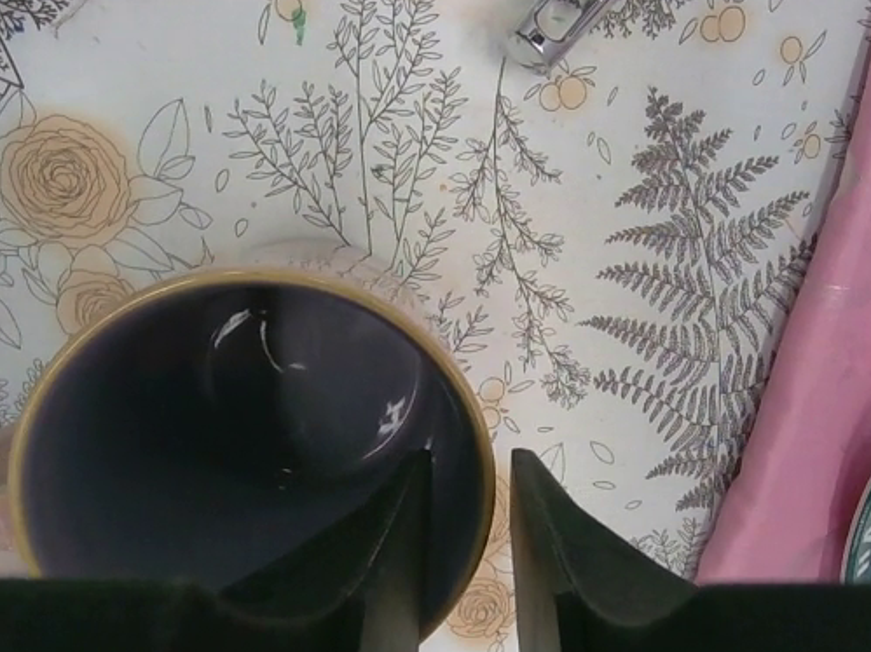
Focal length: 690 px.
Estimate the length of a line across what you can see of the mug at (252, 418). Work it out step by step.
Actual span ≈ 7.9 cm
Edge pixels: (37, 386), (491, 455)
Apparent span = √((491 - 37)² + (455 - 386)²) = 459 px
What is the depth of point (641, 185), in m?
0.238
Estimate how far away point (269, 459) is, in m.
0.226
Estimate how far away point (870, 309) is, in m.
0.251
